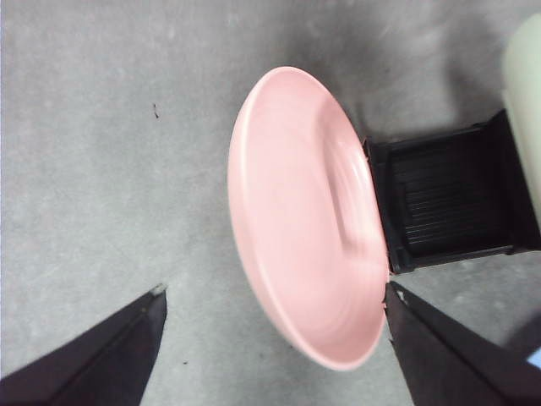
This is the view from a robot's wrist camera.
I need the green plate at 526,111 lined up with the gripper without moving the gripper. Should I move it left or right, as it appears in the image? left
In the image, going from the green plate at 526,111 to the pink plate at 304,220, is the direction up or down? down
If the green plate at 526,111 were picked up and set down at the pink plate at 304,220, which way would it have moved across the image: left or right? left
